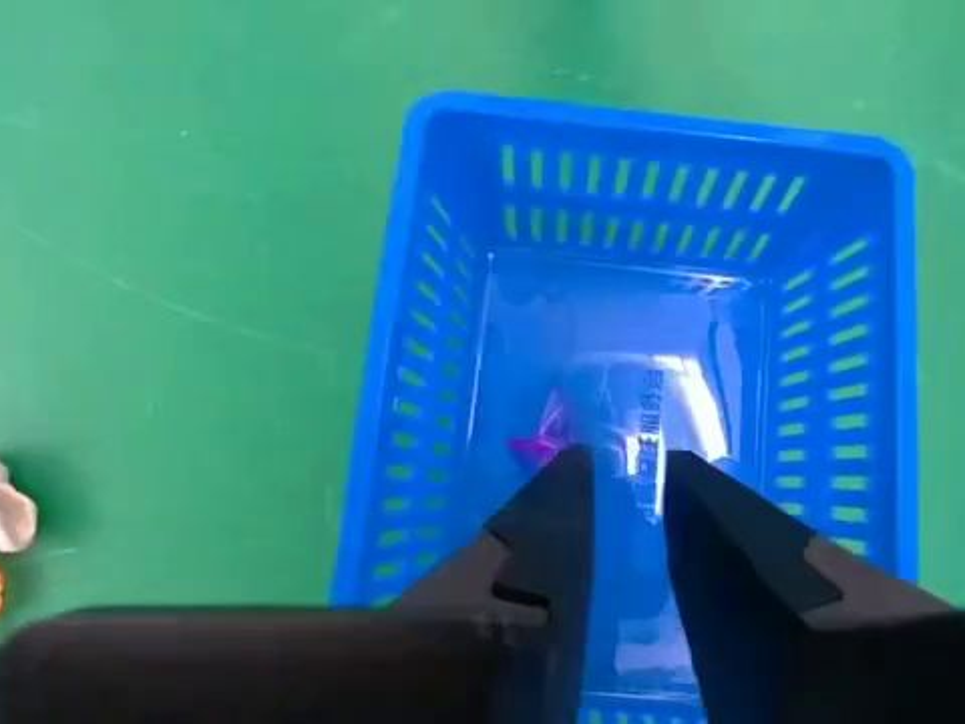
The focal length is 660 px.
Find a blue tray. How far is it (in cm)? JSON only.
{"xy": [447, 282], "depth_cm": 16.3}
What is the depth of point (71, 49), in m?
0.21
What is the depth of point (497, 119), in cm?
14.3
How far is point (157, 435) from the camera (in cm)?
18.4
